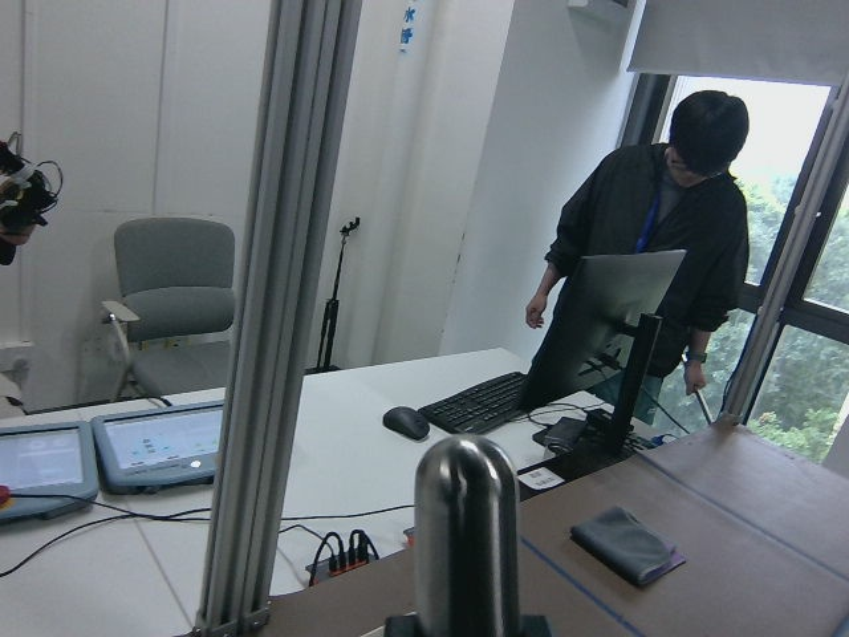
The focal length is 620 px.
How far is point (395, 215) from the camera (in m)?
2.632
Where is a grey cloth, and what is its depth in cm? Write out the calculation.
Position in the image: (614, 536)
Endpoints: (592, 519), (662, 572)
Size in the image = sqrt((662 - 592)^2 + (572 - 519)^2) = 88 px
True size ≈ 11.6 cm
Distance = focal length * true size / size in the image = 620 * 11.6 / 88 = 81.7 cm
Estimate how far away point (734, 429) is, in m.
1.384
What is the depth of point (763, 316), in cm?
132.9
